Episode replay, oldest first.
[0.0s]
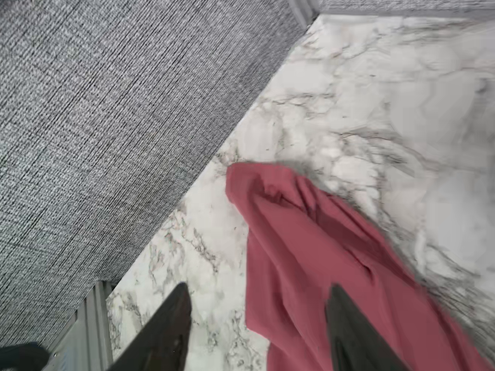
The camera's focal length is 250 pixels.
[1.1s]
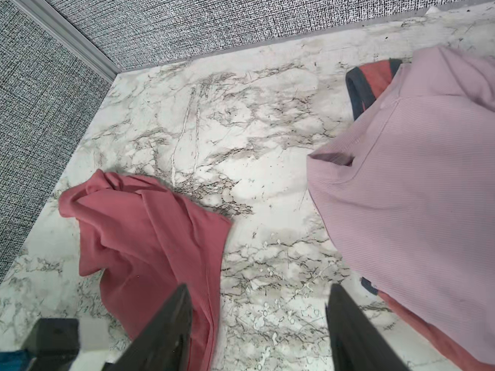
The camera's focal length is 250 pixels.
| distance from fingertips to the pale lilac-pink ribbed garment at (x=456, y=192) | 19 centimeters |
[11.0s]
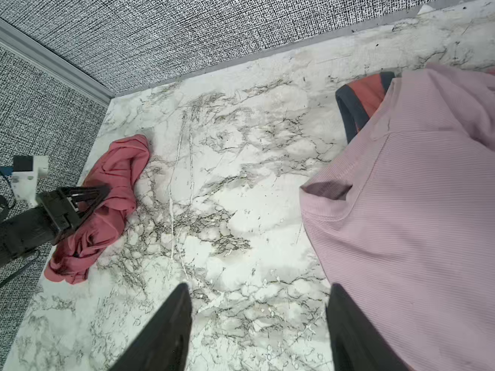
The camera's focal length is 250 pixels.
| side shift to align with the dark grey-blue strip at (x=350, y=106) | 12 centimeters right |
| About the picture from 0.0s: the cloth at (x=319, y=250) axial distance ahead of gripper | 13 centimeters |
